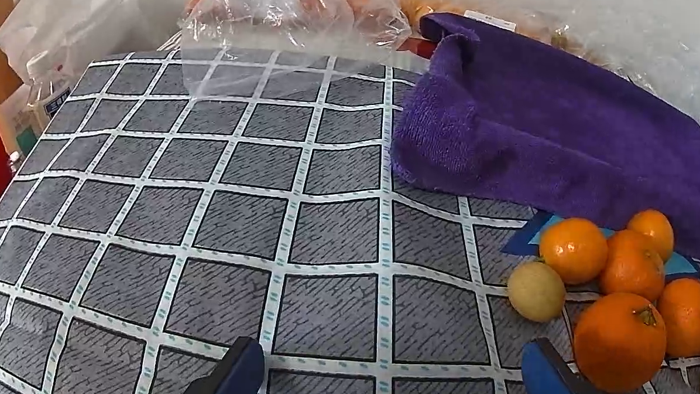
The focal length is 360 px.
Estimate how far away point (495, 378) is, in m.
0.122
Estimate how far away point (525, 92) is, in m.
0.272
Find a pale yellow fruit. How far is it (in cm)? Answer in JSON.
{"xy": [536, 291], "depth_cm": 13.4}
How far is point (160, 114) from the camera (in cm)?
18.2
